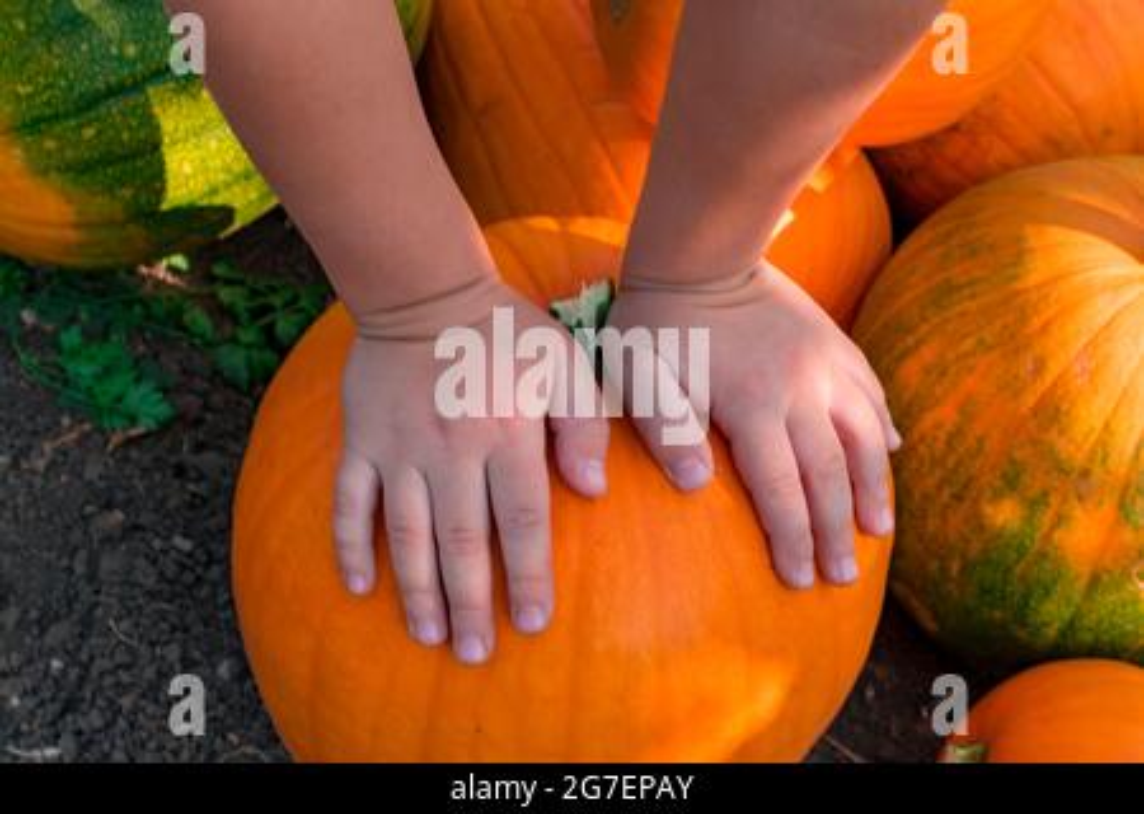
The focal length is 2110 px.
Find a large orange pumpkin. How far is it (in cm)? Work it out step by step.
Position in the image: (616, 621)
Edge pixels: (235, 535), (860, 662)
Size in the image = sqrt((860 - 235)^2 + (662 - 535)^2) = 638 px
Actual size: about 24.5 cm
Depth = focal length * actual size / size in the image = 2110 * 24.5 / 638 = 81.0 cm
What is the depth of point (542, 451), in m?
0.78
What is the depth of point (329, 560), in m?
0.81
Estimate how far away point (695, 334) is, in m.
0.80
